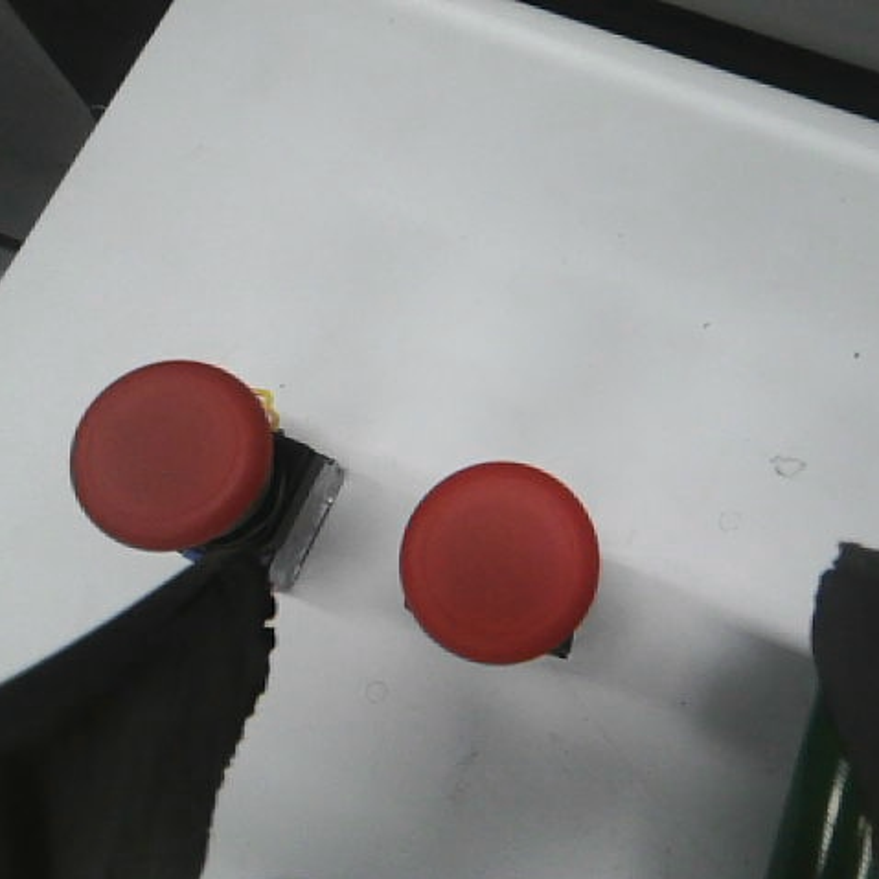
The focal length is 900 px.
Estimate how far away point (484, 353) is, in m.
0.26
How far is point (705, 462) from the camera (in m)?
0.25
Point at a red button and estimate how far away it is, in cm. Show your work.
Pixel: (170, 455)
Opposite edges: (72, 455), (271, 455)
Size in pixels = 271 - 72 = 199 px
True size ≈ 3.8 cm
Distance = focal length × true size / size in pixels = 900 × 3.8 / 199 = 17.2 cm
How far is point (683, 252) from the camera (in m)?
0.27
